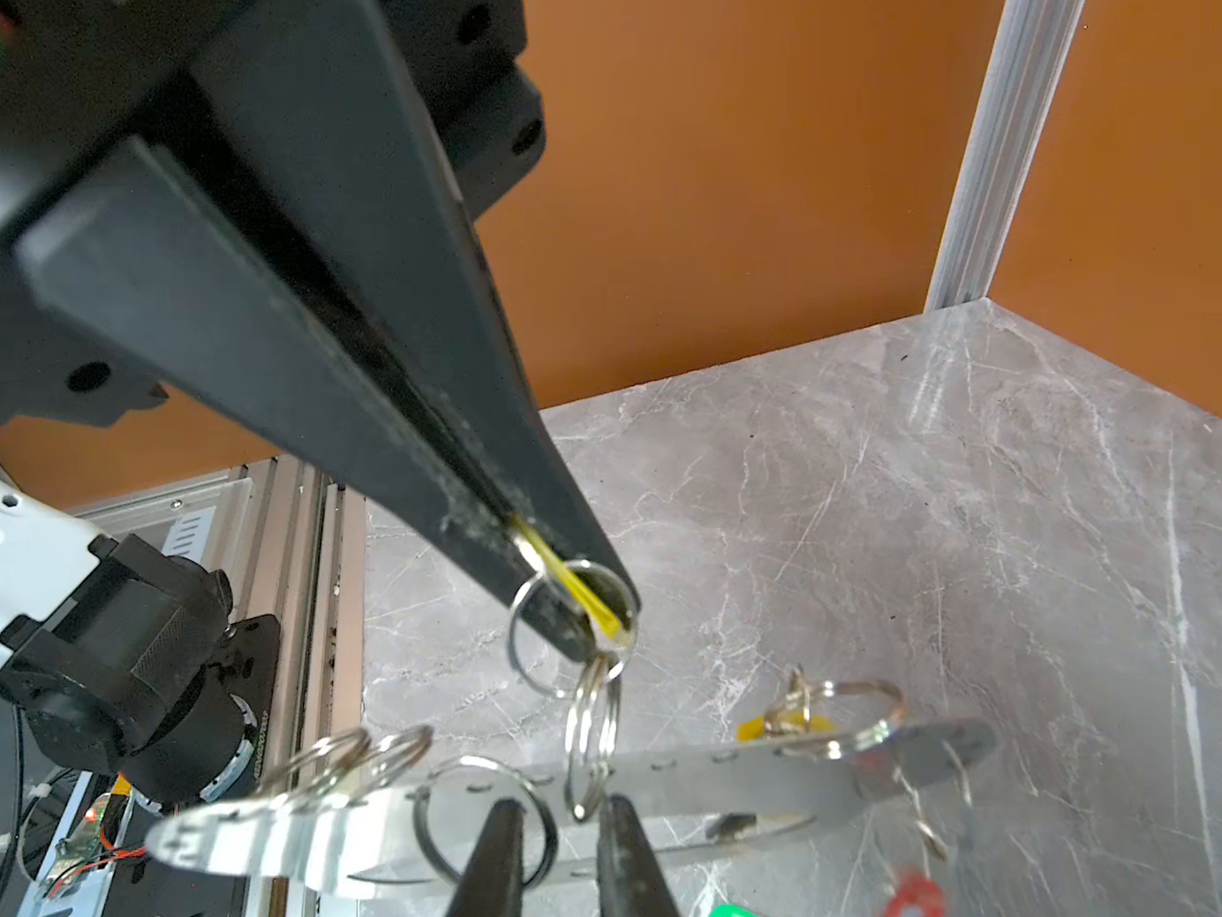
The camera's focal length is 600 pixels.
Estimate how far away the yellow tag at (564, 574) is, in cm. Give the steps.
Real size ≈ 2.2 cm
Opposite edges: (512, 517), (620, 635)
Size in pixels = √((620 - 512)² + (635 - 517)²) = 160 px
Depth = focal length × real size / size in pixels = 600 × 2.2 / 160 = 8.2 cm
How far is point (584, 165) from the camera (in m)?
0.525
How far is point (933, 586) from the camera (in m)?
0.399
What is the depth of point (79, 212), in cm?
6.1
